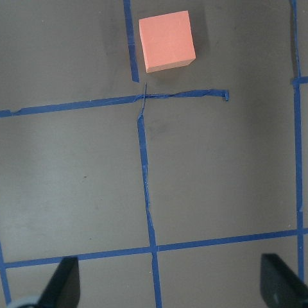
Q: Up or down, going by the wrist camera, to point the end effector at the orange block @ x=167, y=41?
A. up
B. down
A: A
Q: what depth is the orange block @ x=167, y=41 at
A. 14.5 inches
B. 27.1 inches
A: A
